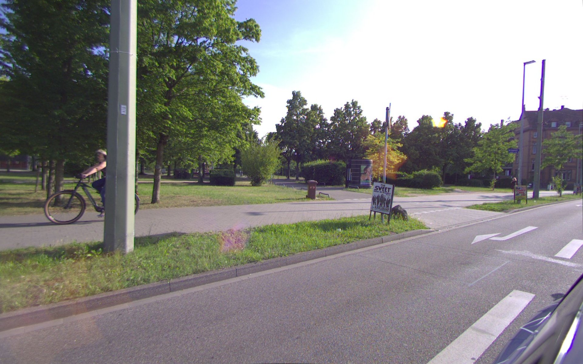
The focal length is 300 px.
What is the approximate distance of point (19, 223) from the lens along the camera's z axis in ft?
21.5

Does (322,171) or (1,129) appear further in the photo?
(322,171)

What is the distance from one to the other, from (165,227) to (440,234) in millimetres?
7122

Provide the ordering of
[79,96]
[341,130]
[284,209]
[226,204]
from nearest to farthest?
[79,96] → [284,209] → [226,204] → [341,130]

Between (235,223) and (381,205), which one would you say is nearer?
(235,223)

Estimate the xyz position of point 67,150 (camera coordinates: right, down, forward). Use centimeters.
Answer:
(-680, -83, 933)

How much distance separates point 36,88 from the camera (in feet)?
26.2

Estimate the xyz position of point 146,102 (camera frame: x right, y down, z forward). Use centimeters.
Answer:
(-469, -242, 999)

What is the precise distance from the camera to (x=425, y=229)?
8580mm

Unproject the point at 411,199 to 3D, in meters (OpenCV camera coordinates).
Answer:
(7.23, 1.15, 17.54)

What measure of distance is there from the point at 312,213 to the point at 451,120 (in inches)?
2155

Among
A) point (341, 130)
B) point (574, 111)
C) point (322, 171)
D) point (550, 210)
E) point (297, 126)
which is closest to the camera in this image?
point (550, 210)

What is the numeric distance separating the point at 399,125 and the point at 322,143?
14.0 m

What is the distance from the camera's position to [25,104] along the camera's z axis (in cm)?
860

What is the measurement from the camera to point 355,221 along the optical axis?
8.61m

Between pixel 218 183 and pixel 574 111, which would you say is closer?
pixel 218 183

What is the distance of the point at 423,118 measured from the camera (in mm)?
54331

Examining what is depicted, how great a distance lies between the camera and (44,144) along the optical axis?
29.5ft

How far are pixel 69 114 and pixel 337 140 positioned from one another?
44828mm

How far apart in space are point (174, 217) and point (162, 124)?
341 centimetres

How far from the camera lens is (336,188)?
87.3 ft

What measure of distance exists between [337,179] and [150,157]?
2658 cm

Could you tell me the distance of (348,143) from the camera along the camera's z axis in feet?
163
